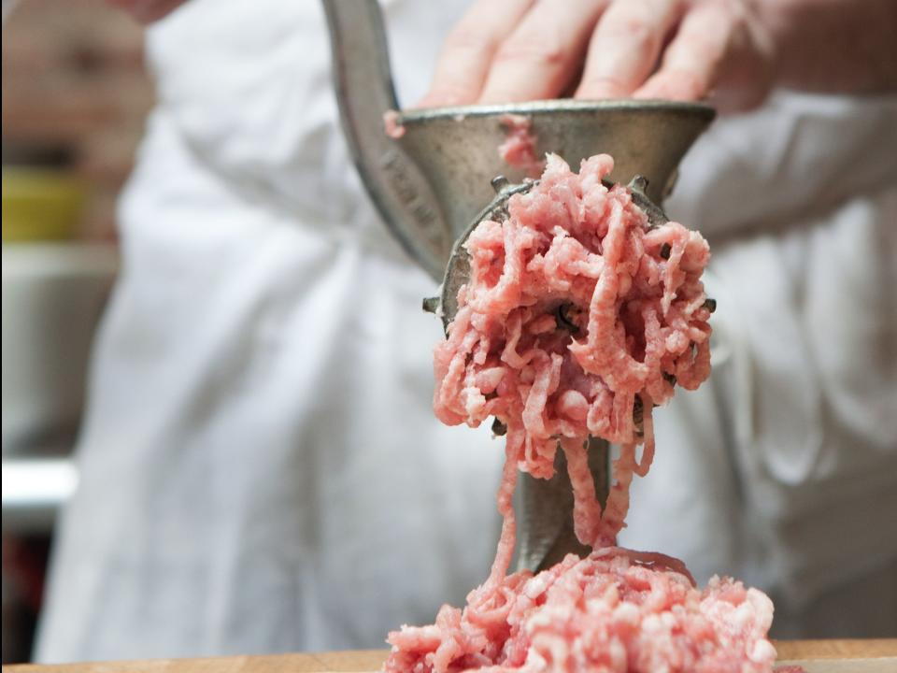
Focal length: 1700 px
Operator: Is the distance from the camera to the grinder face plate greater than the distance to the point at (814, 36)? (Y/N)
Robot: N
Operator: What is the depth value of the point at (528, 69)? Roughly is fine. Say it as you would aloud.
Robot: Five hundred twenty-seven millimetres
Operator: From the viewpoint of this shot, is the point at (649, 279) under 610 millimetres away? (Y/N)
Robot: Y
Operator: Tell me how far into the scene the point at (487, 368) sits, measured from the camera. Roughly is fine. Say it as you would aloud.
Robot: Four hundred sixty-six millimetres
Operator: Distance from the point at (814, 36) to the grinder face plate at (501, 214)? Roughly is fine. Say it as you would aloud.
Robot: Two hundred fifty-five millimetres
